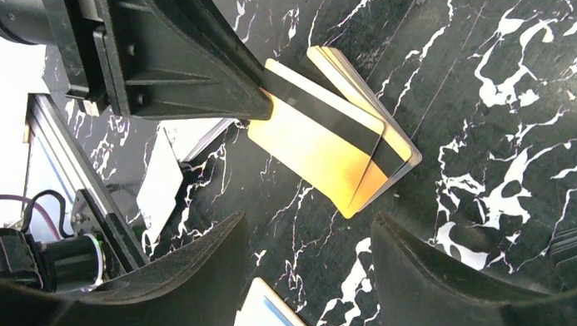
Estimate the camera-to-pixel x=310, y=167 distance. 21.2 centimetres.
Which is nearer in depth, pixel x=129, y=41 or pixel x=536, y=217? Pixel x=536, y=217.
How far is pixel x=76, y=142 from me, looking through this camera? 51.8 centimetres.
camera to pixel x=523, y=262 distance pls 15.7 centimetres.
